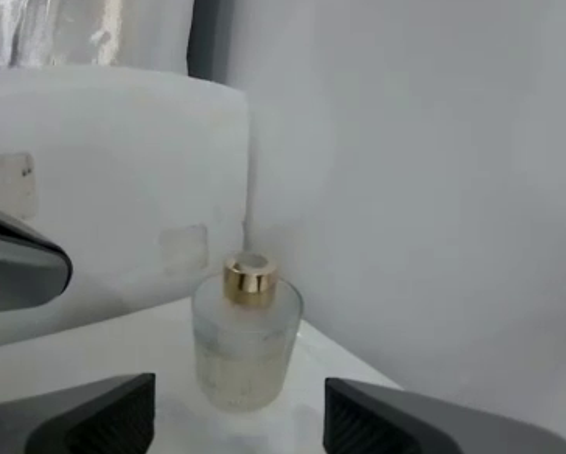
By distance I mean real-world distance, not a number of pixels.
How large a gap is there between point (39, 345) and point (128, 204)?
0.483 ft

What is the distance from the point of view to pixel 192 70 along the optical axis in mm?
290

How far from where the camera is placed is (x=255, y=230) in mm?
287

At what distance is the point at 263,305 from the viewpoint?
0.369 feet

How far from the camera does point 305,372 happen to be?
0.15 metres

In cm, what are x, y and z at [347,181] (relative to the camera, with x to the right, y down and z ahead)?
(5.4, -3.8, 19.9)

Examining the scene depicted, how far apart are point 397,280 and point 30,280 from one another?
22.3cm

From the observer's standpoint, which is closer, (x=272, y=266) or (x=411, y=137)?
(x=272, y=266)

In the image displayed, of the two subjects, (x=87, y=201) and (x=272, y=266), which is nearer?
(x=272, y=266)

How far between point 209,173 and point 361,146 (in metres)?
0.15

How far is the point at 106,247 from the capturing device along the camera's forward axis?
0.582 ft

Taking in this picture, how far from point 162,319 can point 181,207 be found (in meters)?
0.11

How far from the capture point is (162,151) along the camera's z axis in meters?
0.20

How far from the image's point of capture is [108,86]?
156mm

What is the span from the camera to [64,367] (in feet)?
0.33

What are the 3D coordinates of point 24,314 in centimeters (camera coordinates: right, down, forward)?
(-23.1, 7.1, 12.4)

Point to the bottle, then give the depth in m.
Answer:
(246, 341), 0.104 m

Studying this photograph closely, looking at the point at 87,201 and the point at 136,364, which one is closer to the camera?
the point at 136,364
